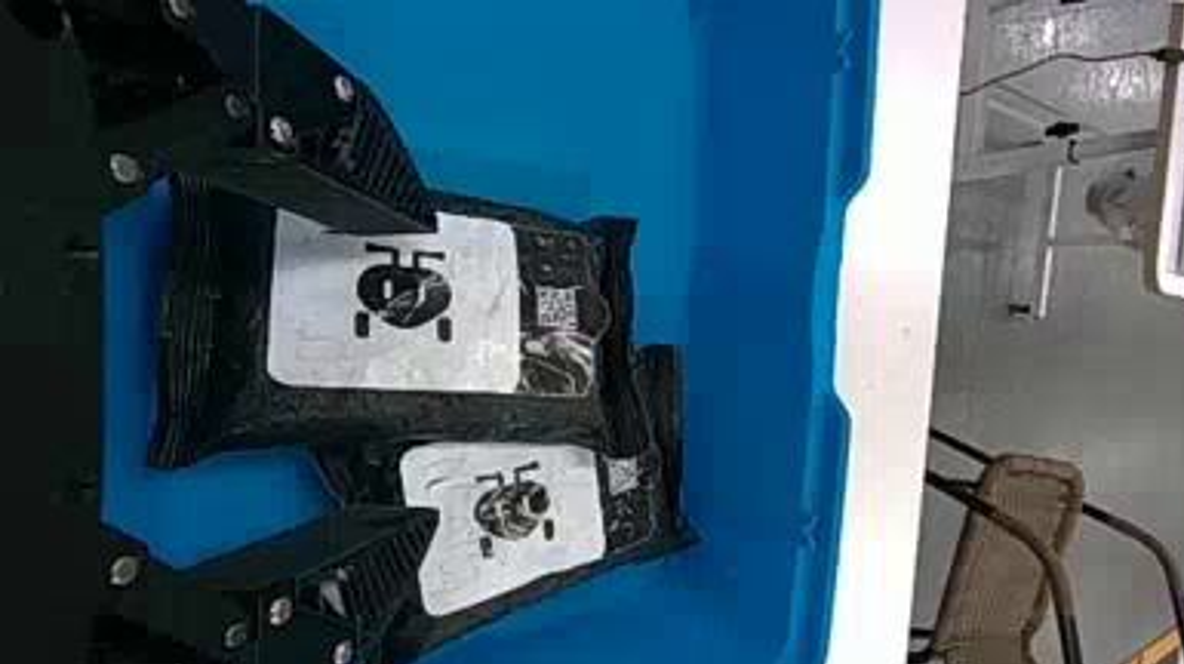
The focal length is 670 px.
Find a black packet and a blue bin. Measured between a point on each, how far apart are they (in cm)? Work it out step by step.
Black packet: pixel (367, 336), depth ≈ 18.3 cm
Blue bin: pixel (668, 112), depth ≈ 28.3 cm
Difference across the image ≈ 13.0 cm
Depth difference = 28.3 - 18.3 = 10.0 cm
Total distance = √(difference across the image² + depth difference²) = √(13.0² + 10.0²) = 16.4 cm
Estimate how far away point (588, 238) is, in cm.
22.9
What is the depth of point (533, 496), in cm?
22.6
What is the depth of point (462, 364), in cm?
19.9
